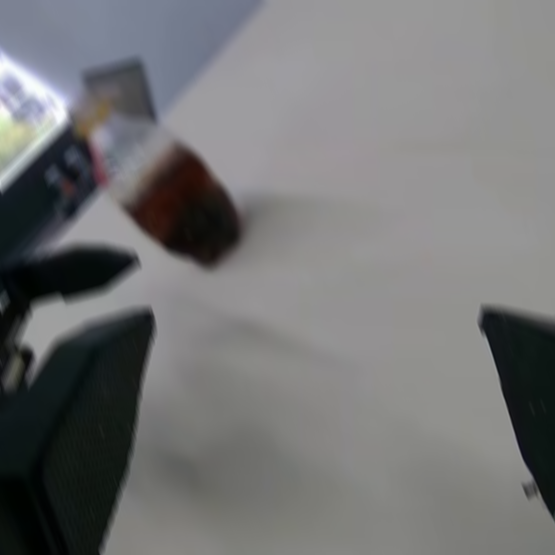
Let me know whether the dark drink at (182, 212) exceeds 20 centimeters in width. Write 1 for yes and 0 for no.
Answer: 0
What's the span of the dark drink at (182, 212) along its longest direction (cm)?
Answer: 15.1 centimeters
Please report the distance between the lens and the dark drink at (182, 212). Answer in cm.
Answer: 36.1 centimeters
